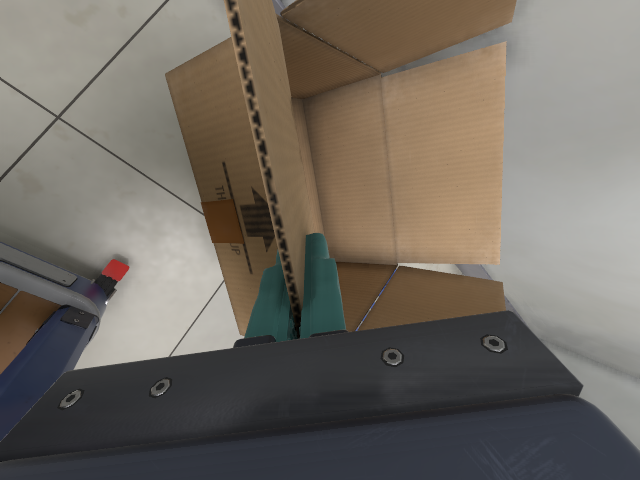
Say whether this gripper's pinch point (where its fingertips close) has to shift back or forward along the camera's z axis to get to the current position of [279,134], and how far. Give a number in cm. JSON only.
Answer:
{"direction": "back", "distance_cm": 4.7}

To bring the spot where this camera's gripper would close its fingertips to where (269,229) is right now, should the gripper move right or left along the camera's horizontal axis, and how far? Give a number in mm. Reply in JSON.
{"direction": "left", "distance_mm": 41}

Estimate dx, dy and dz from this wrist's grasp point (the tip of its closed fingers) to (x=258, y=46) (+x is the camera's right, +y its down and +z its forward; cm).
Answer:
(-1.1, -6.8, -6.5)

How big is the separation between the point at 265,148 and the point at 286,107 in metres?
0.082

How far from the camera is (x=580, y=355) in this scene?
114.1 centimetres

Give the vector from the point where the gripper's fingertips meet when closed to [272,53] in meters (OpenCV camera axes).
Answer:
(-0.013, -0.088, -0.033)

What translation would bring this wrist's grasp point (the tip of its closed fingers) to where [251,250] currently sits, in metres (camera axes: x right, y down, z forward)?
(-0.065, 0.005, 0.136)

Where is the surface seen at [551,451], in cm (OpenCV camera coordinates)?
(3.3, 3.0, 3.8)

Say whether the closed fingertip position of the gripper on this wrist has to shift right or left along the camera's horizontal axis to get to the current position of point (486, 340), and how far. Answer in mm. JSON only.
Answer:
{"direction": "right", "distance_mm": 43}

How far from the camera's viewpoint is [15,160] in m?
0.439

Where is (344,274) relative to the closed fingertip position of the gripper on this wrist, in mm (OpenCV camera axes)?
(51, 54, 321)

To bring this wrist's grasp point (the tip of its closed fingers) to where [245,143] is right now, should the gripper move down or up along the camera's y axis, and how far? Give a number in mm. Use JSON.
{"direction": "up", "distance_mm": 93}

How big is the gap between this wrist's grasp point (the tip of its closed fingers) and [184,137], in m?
0.219

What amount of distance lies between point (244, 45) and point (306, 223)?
4.01 inches

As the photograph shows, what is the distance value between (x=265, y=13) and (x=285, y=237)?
10.1 centimetres

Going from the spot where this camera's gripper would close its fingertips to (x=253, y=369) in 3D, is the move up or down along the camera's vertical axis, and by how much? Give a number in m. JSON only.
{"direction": "down", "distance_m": 0.022}

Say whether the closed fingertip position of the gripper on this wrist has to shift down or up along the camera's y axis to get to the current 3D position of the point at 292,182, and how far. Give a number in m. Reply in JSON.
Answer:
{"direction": "up", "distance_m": 0.032}

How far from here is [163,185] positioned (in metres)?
0.545

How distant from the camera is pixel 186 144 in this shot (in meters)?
0.285

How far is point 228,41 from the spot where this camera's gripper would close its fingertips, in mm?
192
